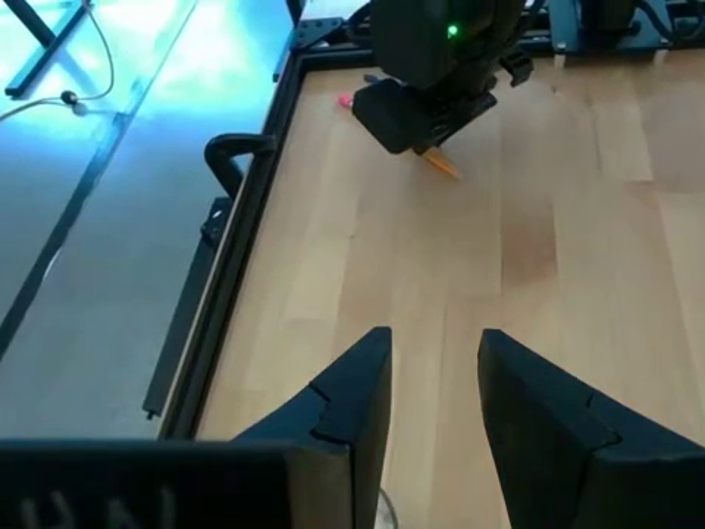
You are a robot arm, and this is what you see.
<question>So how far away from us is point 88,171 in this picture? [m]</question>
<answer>2.07 metres</answer>
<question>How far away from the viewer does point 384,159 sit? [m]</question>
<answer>0.51 metres</answer>
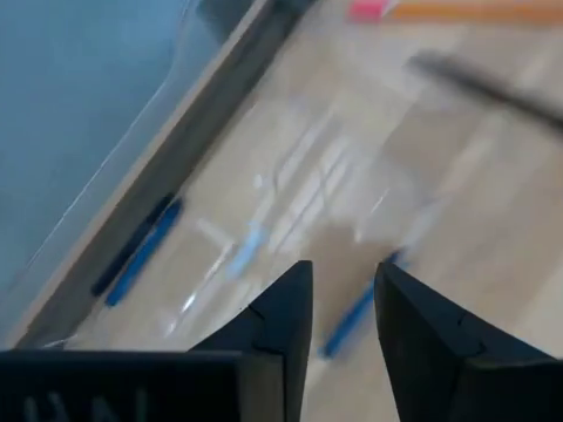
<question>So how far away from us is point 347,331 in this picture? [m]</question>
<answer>0.25 metres</answer>
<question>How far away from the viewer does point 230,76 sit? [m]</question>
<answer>0.27 metres</answer>
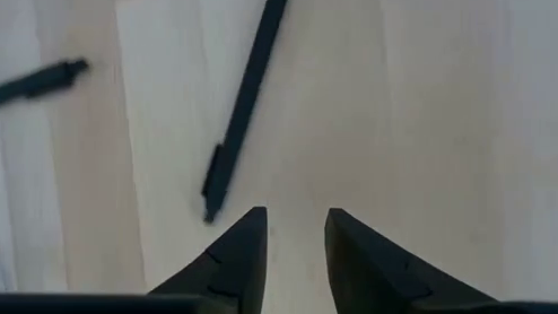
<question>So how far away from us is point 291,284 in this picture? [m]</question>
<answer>0.20 metres</answer>
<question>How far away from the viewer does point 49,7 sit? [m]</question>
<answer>0.20 metres</answer>
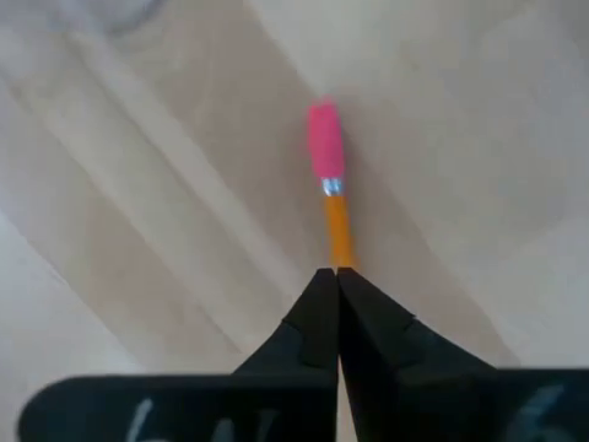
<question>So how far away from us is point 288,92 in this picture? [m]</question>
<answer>0.14 metres</answer>
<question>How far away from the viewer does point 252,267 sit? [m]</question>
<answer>0.17 metres</answer>
